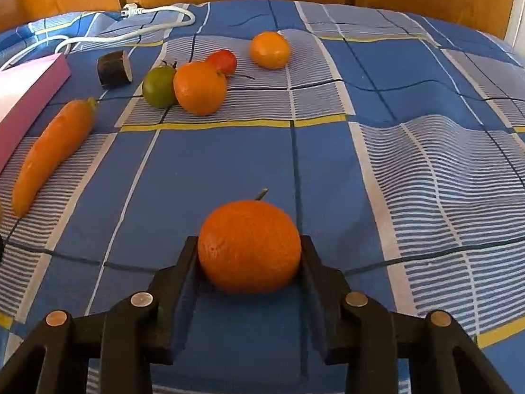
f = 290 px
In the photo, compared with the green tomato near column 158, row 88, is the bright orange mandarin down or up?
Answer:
down
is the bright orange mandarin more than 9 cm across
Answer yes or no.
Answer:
no
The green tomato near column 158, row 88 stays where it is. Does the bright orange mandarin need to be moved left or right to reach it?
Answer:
left
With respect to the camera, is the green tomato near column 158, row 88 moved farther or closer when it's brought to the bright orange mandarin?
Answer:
closer
